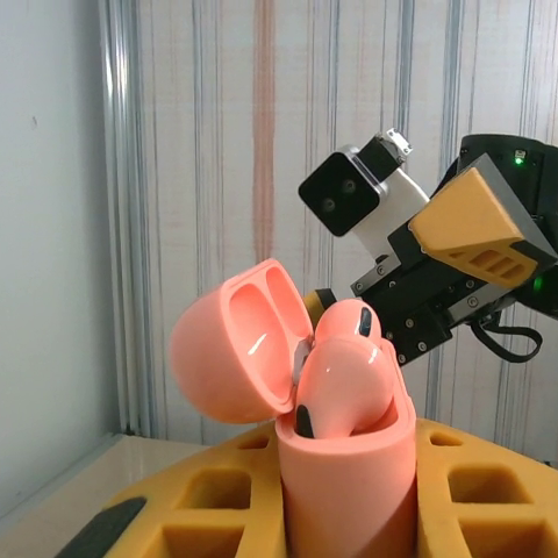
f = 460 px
If this image were rotated a full 360 degrees, on which side of the lid would the seated pink earbud at (345, 384) be, left or right?
right
To move the seated pink earbud at (345, 384) onto the spot of the lid by the shortest path, which way does it go in the image, right or left?
left
